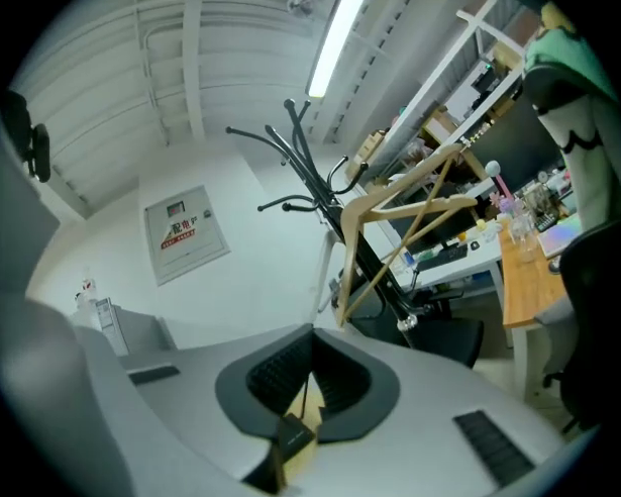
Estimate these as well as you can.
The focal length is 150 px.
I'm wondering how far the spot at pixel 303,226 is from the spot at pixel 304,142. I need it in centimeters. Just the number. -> 81.8
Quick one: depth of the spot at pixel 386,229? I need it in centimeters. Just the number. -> 165.1
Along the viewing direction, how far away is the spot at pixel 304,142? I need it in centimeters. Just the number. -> 29.7
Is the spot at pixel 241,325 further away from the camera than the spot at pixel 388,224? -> nope
